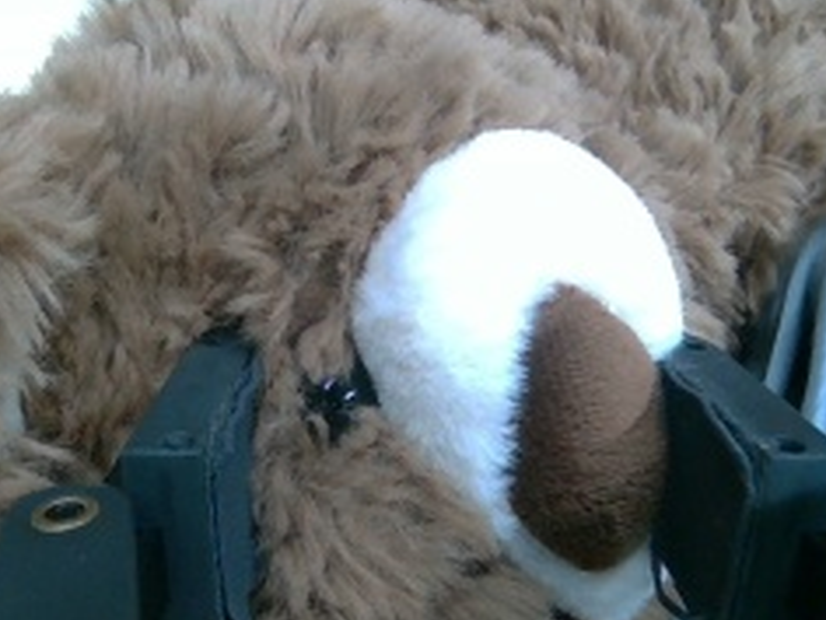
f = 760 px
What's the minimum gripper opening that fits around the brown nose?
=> Approx. 0.019 meters.
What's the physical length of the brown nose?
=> Approx. 0.035 meters.
